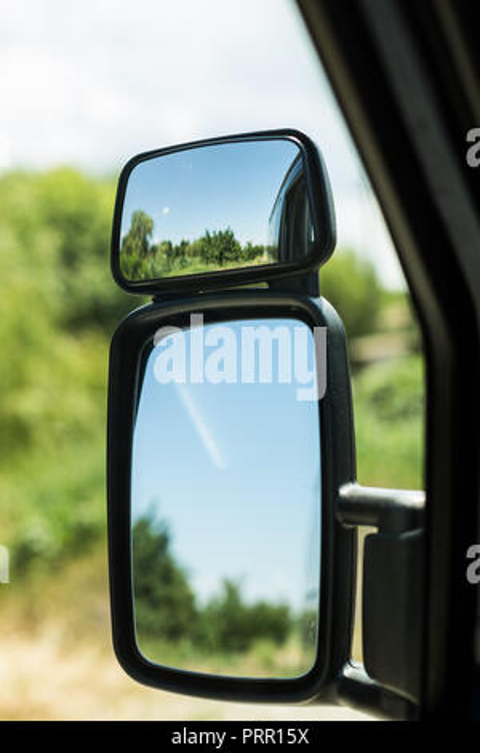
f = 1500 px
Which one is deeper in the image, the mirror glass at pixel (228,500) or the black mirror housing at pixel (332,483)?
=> the mirror glass
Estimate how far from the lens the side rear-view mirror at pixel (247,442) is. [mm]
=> roughly 1135 millimeters
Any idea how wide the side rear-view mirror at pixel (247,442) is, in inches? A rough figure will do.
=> roughly 7 inches
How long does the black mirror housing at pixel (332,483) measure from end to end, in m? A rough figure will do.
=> roughly 0.28 meters
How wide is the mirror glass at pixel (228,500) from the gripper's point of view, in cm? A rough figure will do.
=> roughly 15 centimeters
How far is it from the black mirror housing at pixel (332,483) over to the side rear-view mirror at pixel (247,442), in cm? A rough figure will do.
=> roughly 15 centimeters
